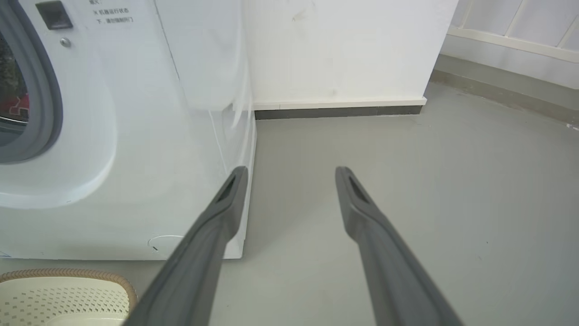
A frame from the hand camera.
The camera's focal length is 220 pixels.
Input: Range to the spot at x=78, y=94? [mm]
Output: 240
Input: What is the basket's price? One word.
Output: Unknown
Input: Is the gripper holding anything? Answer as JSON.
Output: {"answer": "no"}
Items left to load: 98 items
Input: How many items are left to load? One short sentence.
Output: There are 98 items left to load.
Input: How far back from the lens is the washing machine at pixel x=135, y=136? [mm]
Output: 255
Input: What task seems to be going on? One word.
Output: Laundry
